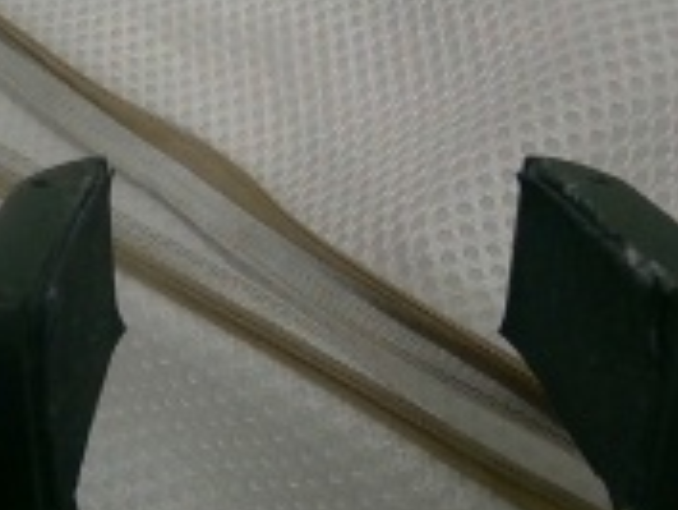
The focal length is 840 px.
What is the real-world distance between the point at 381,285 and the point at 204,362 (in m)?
0.032

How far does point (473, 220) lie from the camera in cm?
14.6

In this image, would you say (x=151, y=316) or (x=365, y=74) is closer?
(x=151, y=316)

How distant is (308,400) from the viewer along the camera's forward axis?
0.435 ft

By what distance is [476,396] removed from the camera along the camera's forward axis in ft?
0.421

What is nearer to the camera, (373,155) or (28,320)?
(28,320)

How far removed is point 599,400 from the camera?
0.087m

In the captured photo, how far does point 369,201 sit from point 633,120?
0.159ft

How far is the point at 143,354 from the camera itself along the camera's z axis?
14.0 centimetres

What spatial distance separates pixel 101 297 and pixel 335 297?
59 millimetres

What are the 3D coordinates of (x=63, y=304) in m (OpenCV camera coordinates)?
(-0.026, 0.005, 0.076)

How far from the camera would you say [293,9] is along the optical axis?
0.177 metres

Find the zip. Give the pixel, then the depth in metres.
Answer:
[224,255], 0.155 metres

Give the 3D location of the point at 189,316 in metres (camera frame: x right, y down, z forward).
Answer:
(-0.026, 0.010, 0.141)

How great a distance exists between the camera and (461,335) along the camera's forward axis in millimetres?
132

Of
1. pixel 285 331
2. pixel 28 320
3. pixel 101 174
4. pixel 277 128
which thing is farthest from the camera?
pixel 277 128

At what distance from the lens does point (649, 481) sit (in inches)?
3.17

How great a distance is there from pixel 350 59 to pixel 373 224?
1.57 inches
